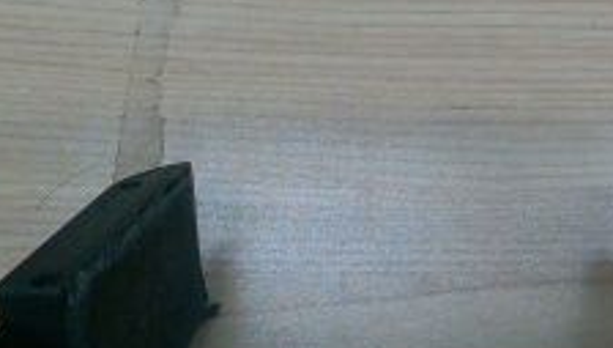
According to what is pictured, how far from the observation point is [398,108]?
11.8 centimetres

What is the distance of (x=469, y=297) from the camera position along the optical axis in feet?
0.324

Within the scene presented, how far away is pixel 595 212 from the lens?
0.103m

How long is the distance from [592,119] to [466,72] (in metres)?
0.027

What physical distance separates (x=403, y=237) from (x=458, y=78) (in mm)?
37

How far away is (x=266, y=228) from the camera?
109 mm

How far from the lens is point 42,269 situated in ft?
0.212

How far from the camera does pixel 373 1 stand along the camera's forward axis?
13.1 cm

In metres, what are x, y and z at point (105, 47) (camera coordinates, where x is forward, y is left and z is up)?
(0.132, 0.042, 0.027)

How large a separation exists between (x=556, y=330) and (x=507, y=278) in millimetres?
12

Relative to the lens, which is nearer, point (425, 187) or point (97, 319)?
point (97, 319)

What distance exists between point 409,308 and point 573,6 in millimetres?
77

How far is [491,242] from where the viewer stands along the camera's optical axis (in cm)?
10.3

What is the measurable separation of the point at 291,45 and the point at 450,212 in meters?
0.050

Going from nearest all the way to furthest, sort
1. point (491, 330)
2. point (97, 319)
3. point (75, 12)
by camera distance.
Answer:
point (97, 319) < point (491, 330) < point (75, 12)

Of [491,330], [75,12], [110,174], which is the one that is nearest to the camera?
[491,330]

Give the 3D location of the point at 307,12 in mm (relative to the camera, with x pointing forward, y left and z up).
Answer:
(132, -1, 35)

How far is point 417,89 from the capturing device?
11.9 cm

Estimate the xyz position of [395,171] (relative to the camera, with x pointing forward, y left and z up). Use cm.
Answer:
(11.1, -1.7, 0.1)

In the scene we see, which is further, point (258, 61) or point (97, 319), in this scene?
point (258, 61)

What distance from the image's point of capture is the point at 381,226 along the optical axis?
0.106 meters

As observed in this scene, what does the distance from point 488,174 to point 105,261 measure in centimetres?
7.1
